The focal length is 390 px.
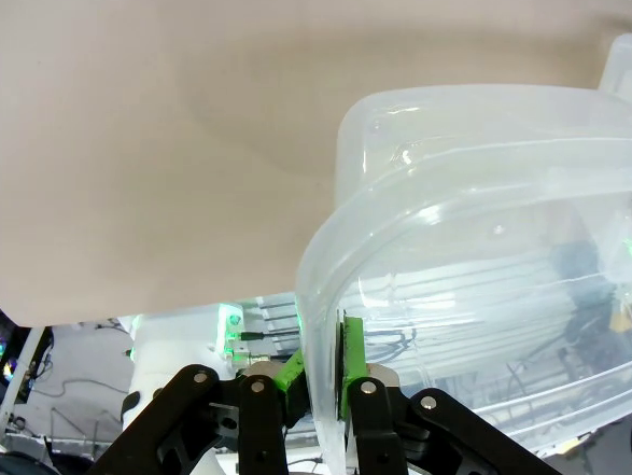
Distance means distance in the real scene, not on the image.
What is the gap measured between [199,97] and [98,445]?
331.6 cm

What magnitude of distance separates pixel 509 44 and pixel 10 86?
37.8 cm

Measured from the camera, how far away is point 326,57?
9.48 inches

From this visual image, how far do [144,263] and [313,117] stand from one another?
20.4 cm

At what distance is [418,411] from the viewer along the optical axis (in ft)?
0.33

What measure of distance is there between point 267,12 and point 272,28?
12 millimetres

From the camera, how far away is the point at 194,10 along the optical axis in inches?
8.39

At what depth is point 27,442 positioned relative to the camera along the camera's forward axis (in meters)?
2.40

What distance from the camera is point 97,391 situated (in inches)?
83.56

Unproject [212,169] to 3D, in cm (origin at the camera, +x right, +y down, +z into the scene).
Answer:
(-7.8, -5.2, 28.7)

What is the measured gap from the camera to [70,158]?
0.876ft

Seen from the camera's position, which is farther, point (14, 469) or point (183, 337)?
point (14, 469)

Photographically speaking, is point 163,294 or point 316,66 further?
point 163,294

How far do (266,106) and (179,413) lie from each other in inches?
8.46

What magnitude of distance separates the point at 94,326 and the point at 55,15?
1.91 metres

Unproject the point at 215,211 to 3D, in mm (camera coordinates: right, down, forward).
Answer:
(-81, -21, 310)

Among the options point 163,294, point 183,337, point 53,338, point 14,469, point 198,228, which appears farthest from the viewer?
point 53,338

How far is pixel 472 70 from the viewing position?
248 mm

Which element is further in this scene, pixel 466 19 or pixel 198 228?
pixel 198 228

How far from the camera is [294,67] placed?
0.24 metres

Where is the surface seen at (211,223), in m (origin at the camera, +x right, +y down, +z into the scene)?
(-0.087, -0.012, 0.317)

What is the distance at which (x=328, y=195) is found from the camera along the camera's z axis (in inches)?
12.17

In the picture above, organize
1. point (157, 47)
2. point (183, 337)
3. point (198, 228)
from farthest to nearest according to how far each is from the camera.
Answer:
point (183, 337) > point (198, 228) > point (157, 47)
